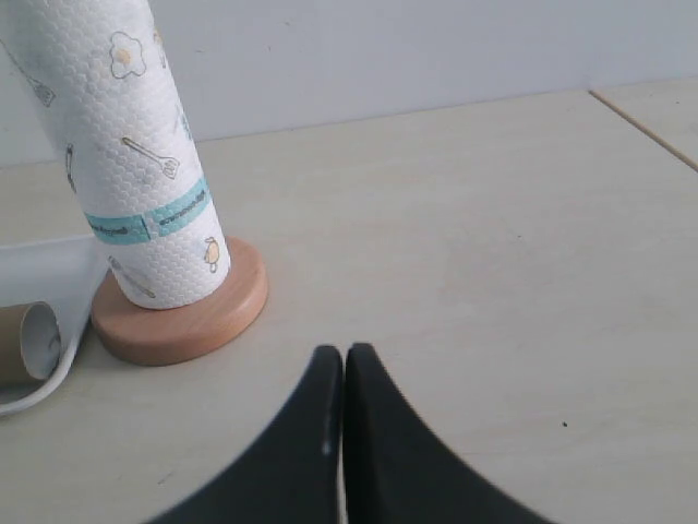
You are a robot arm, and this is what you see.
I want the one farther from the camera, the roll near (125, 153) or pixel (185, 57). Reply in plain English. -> Pixel (185, 57) is deeper.
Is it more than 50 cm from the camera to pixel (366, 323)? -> No
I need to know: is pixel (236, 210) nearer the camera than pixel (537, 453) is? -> No
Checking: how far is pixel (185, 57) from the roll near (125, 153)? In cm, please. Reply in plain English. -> It comes to 35.6 cm.
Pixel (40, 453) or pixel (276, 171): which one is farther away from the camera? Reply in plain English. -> The farther one is pixel (276, 171).
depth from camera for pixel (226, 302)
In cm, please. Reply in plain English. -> That's 38.0 cm.
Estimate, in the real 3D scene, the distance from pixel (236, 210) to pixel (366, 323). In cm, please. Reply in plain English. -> approx 21.1 cm
